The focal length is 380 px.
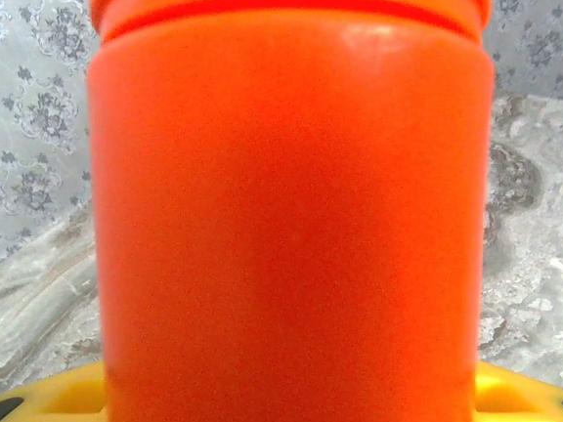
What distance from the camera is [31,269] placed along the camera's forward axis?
387mm

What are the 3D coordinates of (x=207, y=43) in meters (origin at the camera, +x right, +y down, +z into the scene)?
(-0.008, -0.019, 0.044)

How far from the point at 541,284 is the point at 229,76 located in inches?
13.41

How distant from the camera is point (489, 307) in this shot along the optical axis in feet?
0.955

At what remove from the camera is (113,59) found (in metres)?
0.050

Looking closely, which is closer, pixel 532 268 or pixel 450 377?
pixel 450 377

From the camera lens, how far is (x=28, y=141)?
406mm

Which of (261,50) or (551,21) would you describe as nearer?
(261,50)

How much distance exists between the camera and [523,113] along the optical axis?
1.554ft

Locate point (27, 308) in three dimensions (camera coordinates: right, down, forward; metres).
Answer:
(-0.234, 0.090, 0.350)

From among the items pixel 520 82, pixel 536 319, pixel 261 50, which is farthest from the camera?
pixel 520 82

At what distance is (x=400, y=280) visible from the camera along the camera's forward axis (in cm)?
4.7

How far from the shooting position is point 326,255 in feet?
0.149

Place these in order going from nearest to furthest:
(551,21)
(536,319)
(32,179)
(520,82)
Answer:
(536,319) → (32,179) → (551,21) → (520,82)

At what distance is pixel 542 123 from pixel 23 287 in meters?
0.596

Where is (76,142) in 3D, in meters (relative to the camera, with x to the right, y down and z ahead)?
(-0.238, -0.080, 0.446)

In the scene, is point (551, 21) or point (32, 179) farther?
point (551, 21)

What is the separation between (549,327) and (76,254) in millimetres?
426

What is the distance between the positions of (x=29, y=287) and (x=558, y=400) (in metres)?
0.424

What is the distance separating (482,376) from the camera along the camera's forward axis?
6.8cm

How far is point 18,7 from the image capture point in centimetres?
36.3

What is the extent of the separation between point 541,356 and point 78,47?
1.674 ft

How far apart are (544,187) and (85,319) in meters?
0.452
